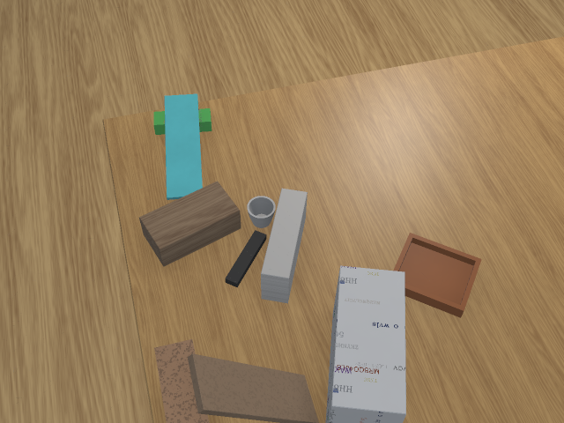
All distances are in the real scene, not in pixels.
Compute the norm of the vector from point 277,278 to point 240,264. 3.9 inches
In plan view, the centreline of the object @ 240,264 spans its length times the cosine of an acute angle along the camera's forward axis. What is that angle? 24 deg
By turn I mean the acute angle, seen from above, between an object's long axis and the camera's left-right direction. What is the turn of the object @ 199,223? 33 deg
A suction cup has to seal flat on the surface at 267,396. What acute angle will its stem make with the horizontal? 45 deg
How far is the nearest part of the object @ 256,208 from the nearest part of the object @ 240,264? 0.4 inches
